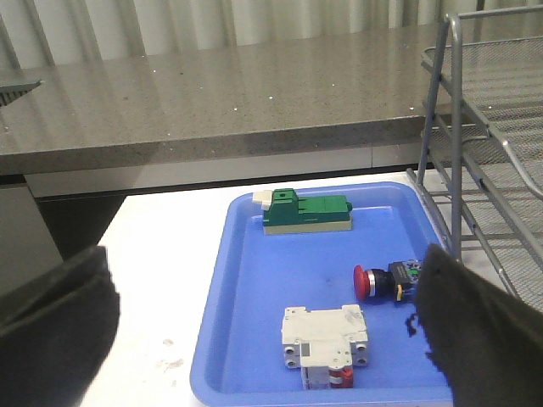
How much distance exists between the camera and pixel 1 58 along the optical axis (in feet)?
4.026

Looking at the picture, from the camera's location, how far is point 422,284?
4.22 inches

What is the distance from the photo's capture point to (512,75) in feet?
1.857

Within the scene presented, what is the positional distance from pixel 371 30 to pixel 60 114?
2.567ft

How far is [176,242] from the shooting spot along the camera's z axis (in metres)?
0.578

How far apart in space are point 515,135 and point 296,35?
0.817 metres

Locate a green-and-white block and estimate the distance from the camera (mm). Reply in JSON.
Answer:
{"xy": [305, 213], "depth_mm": 543}

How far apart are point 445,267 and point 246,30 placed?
112.8 cm

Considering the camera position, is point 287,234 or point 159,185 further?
point 159,185

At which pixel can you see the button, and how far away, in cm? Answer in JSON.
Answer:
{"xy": [383, 281], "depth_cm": 42.9}

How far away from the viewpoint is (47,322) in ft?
0.245

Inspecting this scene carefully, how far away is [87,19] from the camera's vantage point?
1163mm

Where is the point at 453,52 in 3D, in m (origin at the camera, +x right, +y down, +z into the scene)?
(0.171, -0.127, 0.397)

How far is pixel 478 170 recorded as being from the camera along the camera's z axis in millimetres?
392

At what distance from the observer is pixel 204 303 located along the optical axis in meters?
0.471

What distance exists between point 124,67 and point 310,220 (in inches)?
30.85

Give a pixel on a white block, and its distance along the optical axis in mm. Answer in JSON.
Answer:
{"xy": [327, 343], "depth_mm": 362}

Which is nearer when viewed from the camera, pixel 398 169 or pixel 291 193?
pixel 291 193

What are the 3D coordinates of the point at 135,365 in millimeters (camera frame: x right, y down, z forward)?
(-134, 176, 413)

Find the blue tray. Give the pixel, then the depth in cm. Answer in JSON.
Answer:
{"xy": [247, 255], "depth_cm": 53.1}

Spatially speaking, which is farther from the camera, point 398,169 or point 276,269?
point 398,169
